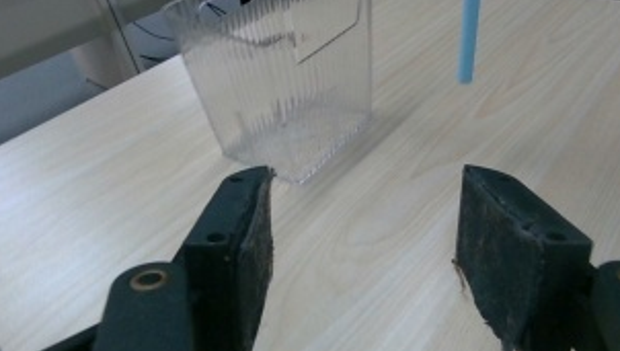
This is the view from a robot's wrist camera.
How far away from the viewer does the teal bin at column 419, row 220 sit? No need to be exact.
I don't see any teal bin in this image.
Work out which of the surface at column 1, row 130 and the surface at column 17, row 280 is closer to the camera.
the surface at column 17, row 280
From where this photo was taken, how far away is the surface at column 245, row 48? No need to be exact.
about 242 mm
